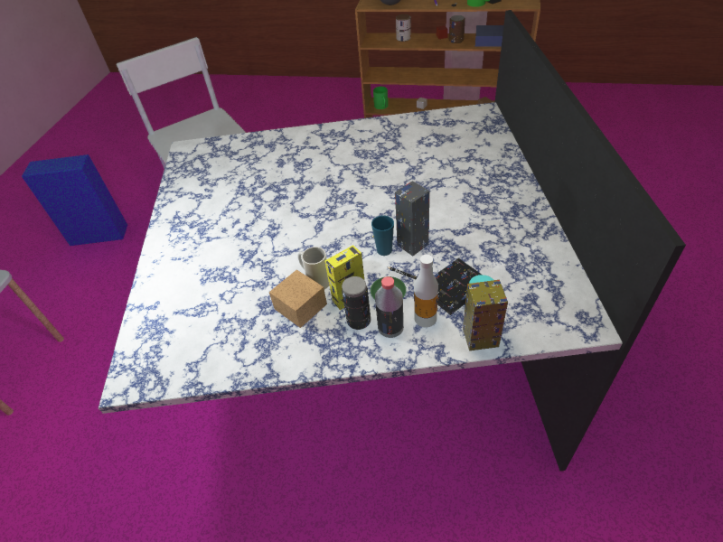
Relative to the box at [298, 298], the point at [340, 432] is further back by 0.66 m.
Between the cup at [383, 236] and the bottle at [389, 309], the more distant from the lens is the cup.
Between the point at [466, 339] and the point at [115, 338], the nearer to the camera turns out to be the point at [466, 339].
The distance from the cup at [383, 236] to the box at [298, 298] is 0.31 m.
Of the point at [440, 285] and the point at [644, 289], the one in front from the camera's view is the point at [644, 289].
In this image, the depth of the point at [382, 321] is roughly 1.31 m.
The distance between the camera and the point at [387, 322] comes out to 1.31 m.
